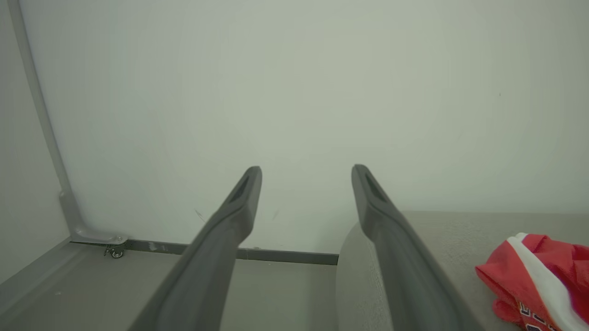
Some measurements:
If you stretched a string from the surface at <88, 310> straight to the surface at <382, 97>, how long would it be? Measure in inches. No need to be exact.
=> 41 inches
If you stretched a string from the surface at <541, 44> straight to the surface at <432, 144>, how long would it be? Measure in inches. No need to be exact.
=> 13 inches
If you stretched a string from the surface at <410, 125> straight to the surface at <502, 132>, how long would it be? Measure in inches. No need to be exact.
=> 10 inches
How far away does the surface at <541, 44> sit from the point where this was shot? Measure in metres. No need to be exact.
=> 0.51 metres
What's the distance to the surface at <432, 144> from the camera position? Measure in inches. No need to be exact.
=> 25 inches
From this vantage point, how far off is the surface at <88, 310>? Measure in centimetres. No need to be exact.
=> 64 centimetres
